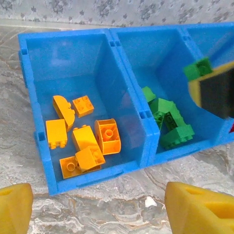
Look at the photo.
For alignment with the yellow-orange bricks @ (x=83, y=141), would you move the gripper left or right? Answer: In the photo, the yellow-orange bricks @ (x=83, y=141) is found to the left of the gripper.
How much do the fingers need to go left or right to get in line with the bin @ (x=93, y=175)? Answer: In the left-right direction, the bin @ (x=93, y=175) is displaced from the claw by 0.006 m to the left.
